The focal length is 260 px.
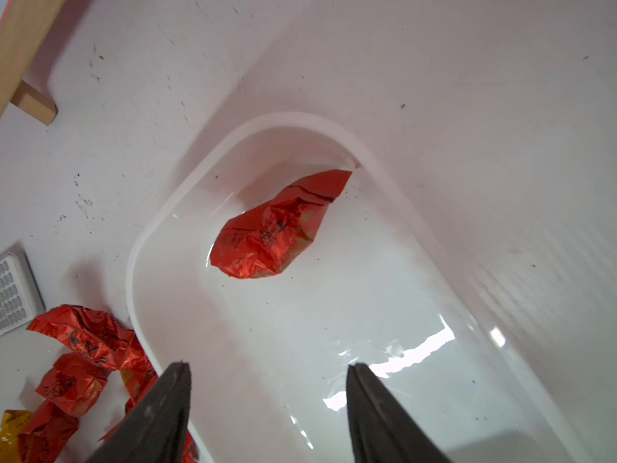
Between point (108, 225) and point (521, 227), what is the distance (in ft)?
1.045

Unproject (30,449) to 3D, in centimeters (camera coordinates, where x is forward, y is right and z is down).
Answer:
(24.8, -30.9, 22.7)

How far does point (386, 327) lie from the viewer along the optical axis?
17.9 centimetres

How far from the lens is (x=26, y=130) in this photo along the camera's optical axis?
0.244 m

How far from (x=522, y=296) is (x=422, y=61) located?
135 mm

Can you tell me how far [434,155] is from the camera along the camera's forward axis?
16.1 centimetres

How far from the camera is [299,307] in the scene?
0.190 meters

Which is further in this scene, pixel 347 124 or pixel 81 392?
pixel 81 392

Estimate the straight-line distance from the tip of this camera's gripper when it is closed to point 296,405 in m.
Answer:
0.129

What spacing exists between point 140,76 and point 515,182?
0.273 metres

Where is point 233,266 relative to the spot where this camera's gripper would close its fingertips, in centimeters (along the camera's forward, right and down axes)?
(4.8, -3.1, -3.2)

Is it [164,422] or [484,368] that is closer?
[164,422]

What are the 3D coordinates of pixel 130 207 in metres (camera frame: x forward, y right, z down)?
(0.221, -0.165, -0.021)

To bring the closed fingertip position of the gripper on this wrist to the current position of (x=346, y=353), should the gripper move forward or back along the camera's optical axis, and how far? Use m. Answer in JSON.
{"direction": "forward", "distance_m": 0.092}

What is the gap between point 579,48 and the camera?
143 mm

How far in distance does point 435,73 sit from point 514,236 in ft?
0.310

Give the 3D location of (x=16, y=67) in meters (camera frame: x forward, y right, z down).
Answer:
(0.172, -0.227, -0.119)

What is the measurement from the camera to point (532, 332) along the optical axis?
0.162 m

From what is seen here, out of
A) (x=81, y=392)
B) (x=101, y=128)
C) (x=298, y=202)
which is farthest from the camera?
(x=81, y=392)

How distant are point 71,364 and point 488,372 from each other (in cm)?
36.4

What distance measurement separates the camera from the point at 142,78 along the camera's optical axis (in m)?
0.201

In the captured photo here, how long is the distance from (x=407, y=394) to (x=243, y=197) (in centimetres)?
17.0

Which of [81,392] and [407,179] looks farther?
[81,392]

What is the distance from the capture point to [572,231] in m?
0.152

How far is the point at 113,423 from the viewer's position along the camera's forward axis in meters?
0.266

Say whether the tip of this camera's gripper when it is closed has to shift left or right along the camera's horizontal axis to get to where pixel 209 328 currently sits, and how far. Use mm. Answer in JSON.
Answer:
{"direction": "left", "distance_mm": 70}

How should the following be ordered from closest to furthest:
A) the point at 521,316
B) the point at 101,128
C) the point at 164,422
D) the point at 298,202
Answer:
the point at 164,422, the point at 298,202, the point at 521,316, the point at 101,128
